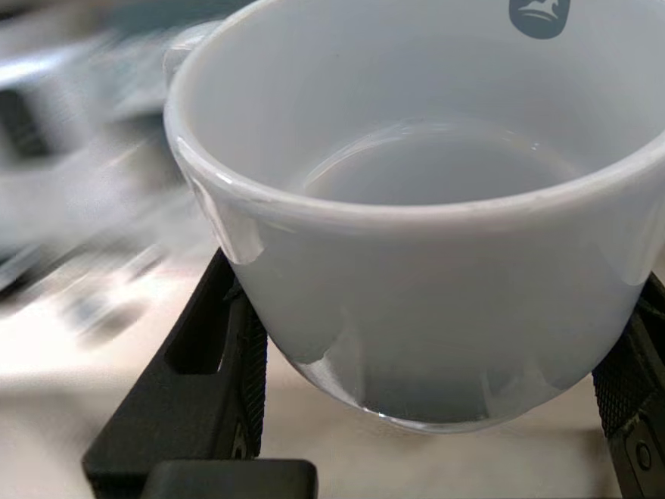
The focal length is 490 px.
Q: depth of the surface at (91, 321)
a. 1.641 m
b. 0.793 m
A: b. 0.793 m
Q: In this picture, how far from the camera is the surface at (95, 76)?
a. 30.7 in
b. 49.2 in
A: a. 30.7 in
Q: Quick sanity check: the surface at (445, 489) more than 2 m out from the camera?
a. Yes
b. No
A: b. No
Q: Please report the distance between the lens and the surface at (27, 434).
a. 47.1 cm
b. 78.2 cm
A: b. 78.2 cm
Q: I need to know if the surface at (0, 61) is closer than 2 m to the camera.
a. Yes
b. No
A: a. Yes
